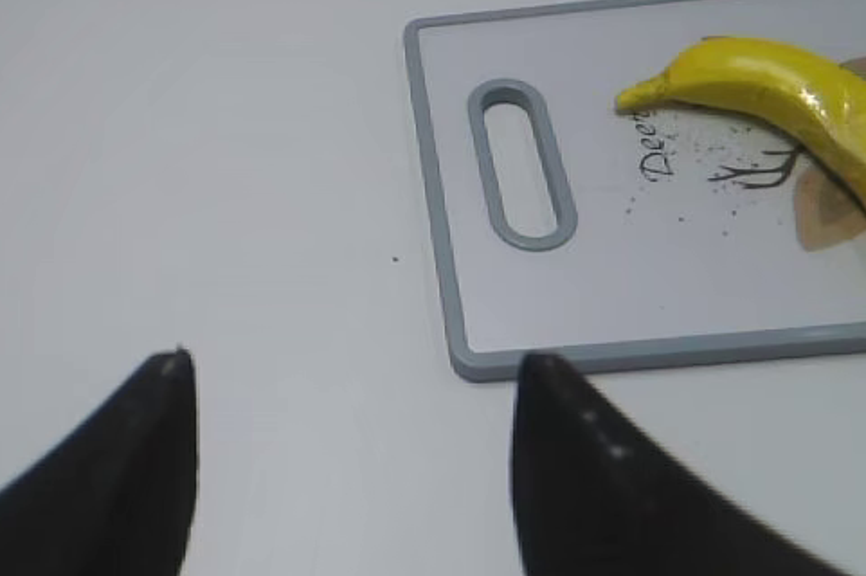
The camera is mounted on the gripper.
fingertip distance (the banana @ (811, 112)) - 362 millimetres.
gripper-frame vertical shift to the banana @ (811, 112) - Down by 39 millimetres.
